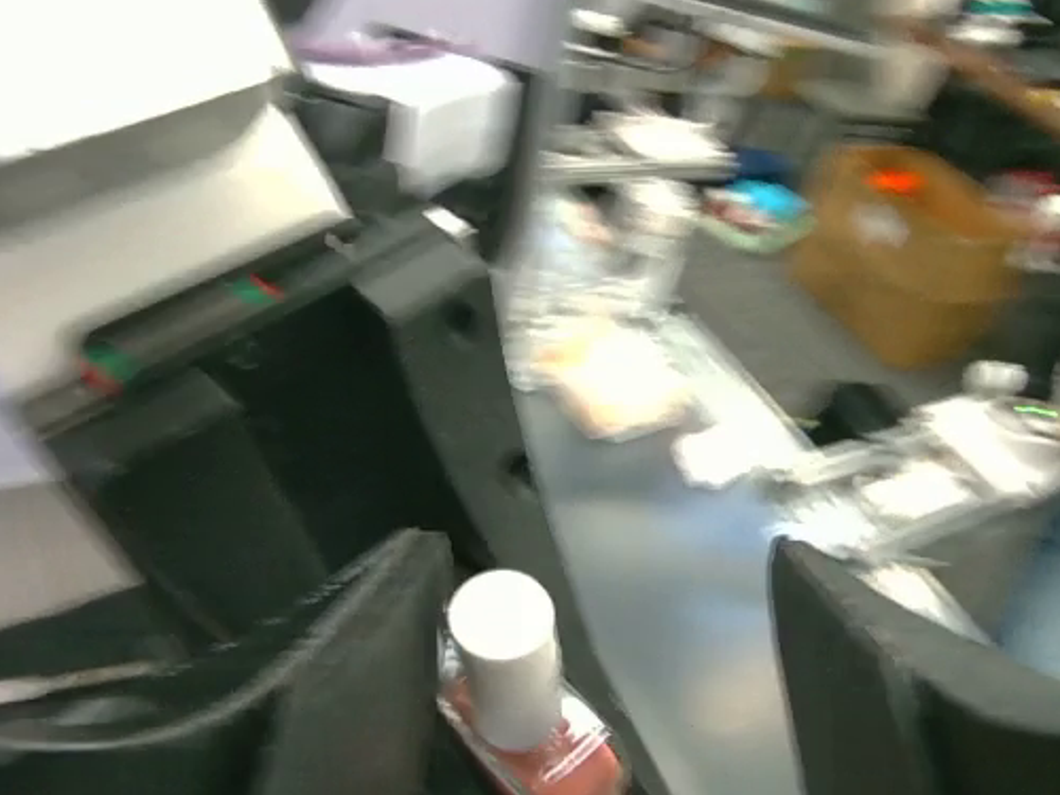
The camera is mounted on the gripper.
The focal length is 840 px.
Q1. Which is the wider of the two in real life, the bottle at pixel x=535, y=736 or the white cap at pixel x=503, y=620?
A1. bottle

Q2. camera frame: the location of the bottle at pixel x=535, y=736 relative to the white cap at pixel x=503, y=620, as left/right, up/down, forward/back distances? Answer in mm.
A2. 4 to the right, 22 down, 12 forward

